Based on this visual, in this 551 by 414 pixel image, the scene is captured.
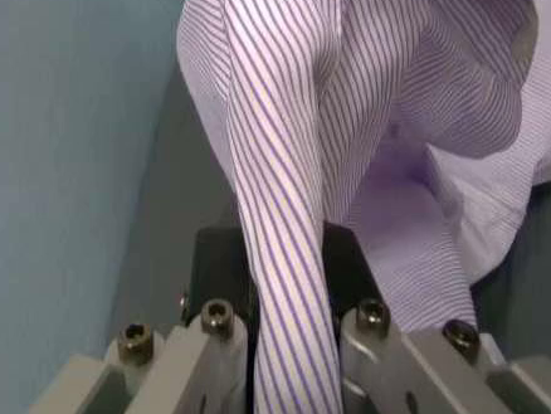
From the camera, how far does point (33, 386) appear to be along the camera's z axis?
447mm

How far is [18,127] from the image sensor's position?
454 mm

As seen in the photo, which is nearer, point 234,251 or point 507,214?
point 234,251

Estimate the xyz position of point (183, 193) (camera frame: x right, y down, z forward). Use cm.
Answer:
(-12.7, -1.4, 54.3)

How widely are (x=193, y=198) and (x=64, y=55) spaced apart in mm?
226

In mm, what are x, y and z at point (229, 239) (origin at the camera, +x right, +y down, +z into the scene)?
(-14, 7, 119)

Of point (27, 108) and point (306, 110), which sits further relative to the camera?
point (27, 108)

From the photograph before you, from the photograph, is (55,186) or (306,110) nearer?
(306,110)

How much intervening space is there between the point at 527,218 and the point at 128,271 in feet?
1.496

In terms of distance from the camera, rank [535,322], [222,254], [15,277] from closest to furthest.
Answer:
[222,254]
[535,322]
[15,277]

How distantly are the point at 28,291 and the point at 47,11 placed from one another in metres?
0.271

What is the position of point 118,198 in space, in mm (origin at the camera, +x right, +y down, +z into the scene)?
(-235, -10, 587)

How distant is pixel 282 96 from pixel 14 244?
449 mm

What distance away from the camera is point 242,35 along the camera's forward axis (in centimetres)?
12.4

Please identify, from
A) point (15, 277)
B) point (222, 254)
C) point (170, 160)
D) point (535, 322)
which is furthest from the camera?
point (170, 160)

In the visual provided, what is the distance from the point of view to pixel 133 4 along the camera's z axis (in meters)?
0.646

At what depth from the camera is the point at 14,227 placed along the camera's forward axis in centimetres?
44.3

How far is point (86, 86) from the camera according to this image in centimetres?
54.8

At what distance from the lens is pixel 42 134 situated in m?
0.481

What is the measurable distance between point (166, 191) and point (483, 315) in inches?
16.04

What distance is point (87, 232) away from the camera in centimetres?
52.9

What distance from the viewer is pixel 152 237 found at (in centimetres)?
54.8

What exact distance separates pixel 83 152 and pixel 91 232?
8.2 cm
